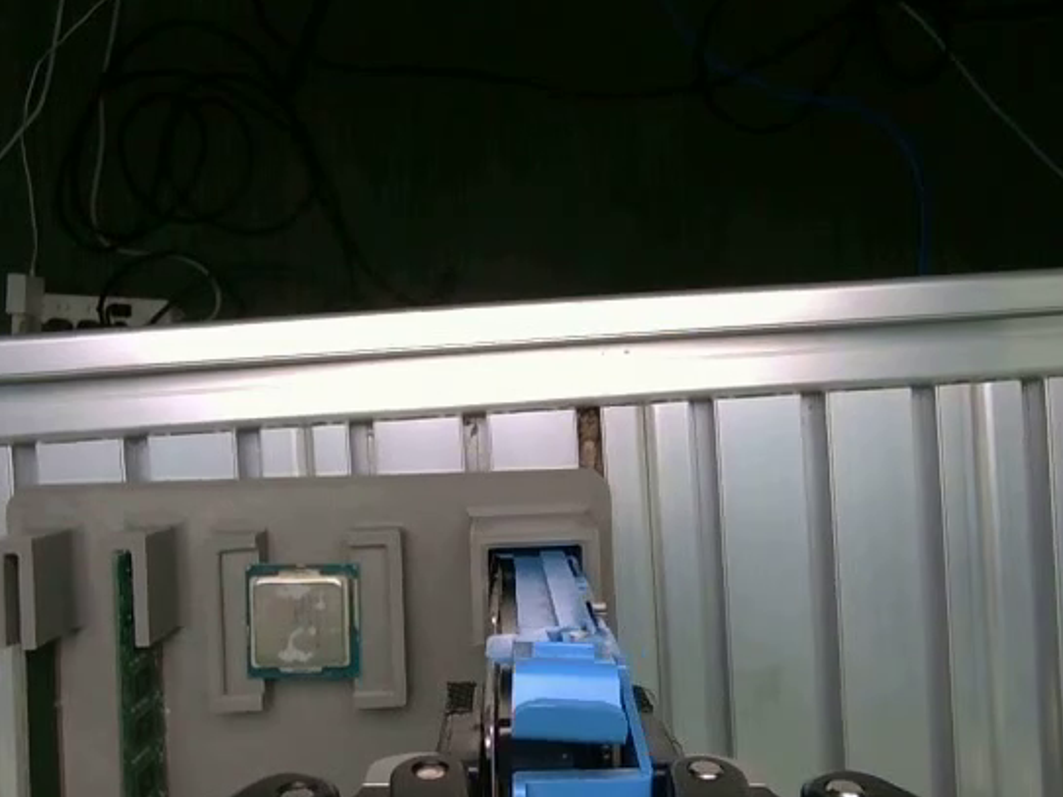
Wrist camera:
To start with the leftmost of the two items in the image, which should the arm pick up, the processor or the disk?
The processor
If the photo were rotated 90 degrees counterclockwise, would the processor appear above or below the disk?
Below
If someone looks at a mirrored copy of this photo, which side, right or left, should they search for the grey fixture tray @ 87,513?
Right
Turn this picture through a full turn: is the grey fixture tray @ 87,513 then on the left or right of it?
Left
